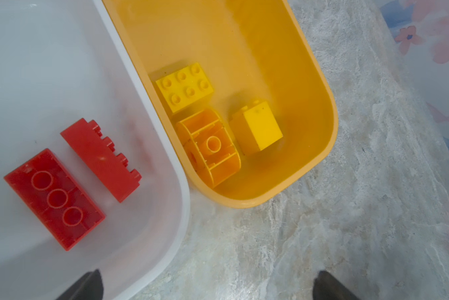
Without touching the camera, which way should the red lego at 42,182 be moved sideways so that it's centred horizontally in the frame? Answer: right
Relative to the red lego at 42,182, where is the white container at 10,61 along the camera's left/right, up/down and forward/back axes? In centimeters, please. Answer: left: 4.4, up: 9.0 and forward: 2.4
